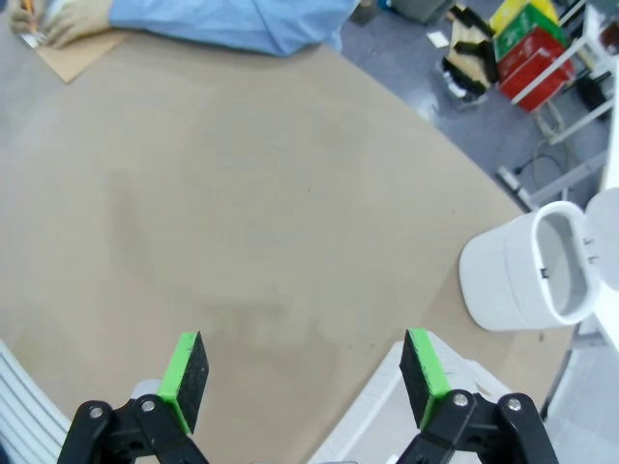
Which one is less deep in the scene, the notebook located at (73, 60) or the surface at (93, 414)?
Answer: the surface at (93, 414)
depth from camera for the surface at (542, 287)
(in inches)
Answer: 11.4 inches
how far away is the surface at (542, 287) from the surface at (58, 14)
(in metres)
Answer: 0.746 metres
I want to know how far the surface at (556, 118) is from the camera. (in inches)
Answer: 71.9 inches
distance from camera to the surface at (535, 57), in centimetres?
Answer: 144.9 centimetres
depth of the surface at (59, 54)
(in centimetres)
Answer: 38.3 centimetres
